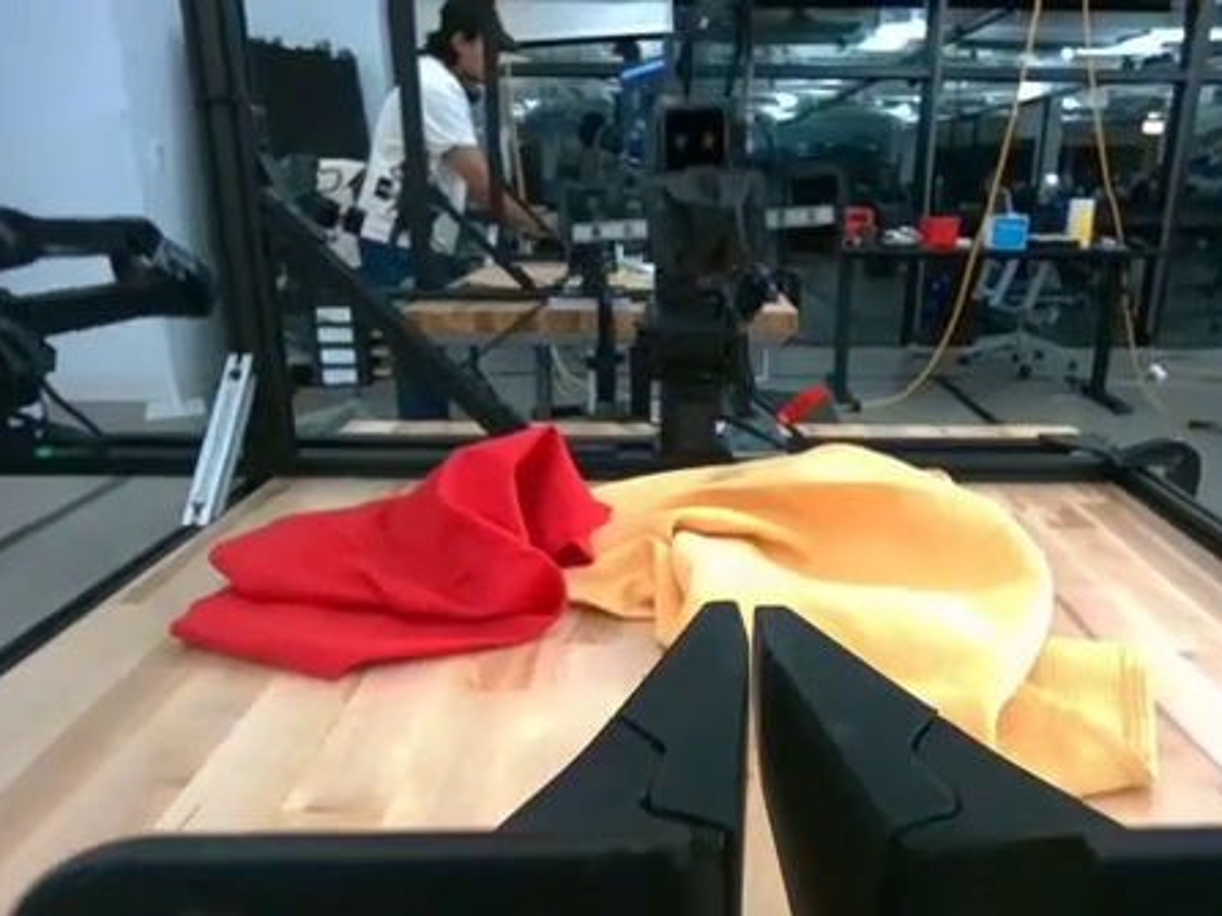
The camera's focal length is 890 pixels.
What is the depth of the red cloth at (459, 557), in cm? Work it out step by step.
Physical span ~ 23.9 cm
Edges: (218, 651), (598, 504)
Span in pixels = sqrt((598 - 218)**2 + (651 - 504)**2) = 407 px
Distance from the camera = focal length * physical span / span in pixels = 890 * 23.9 / 407 = 52.3 cm
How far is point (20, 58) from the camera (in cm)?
349.4
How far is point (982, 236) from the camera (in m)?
4.362
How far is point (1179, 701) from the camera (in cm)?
45.2
